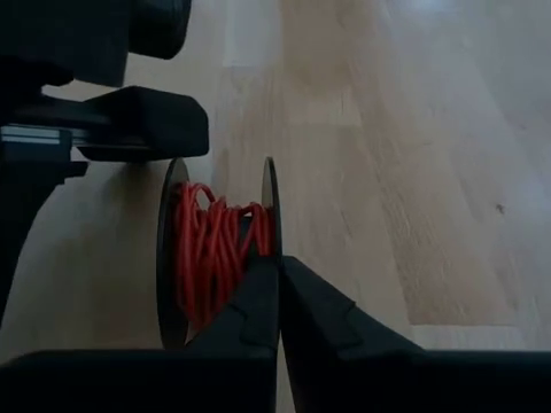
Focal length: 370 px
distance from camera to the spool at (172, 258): 4 inches.
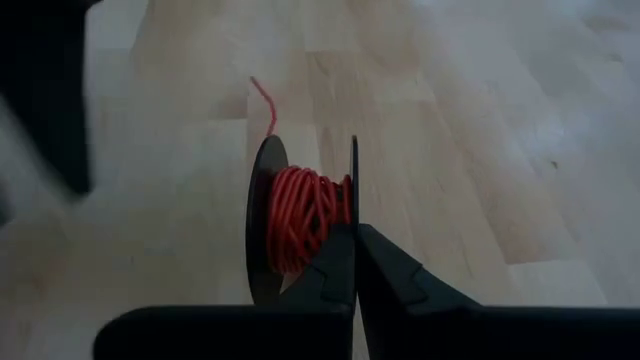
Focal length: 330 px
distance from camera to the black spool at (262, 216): 4 inches.
